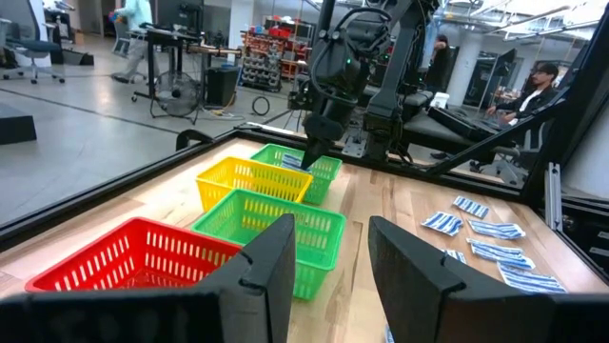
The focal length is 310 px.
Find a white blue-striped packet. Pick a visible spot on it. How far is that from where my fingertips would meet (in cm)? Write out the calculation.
Where the fingertips would meet: at (335, 228), depth ≈ 11.0 cm
White blue-striped packet: at (442, 222), depth ≈ 55.8 cm
Ahead = object depth − fingertip depth = 55.8 − 11.0 = 44.8 cm
Right of the fingertips ≈ 23.7 cm
Down from the fingertips ≈ 6.8 cm
Straight-line distance = √(ahead² + right² + down²) = √(44.8² + 23.7² + 6.8²) = 51.1 cm
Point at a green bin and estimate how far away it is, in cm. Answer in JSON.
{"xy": [248, 210], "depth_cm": 42.9}
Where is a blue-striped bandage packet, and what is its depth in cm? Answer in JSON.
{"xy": [531, 282], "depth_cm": 43.2}
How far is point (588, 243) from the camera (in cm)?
68.0
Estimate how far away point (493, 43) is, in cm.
346.2
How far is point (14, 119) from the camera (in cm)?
226.4
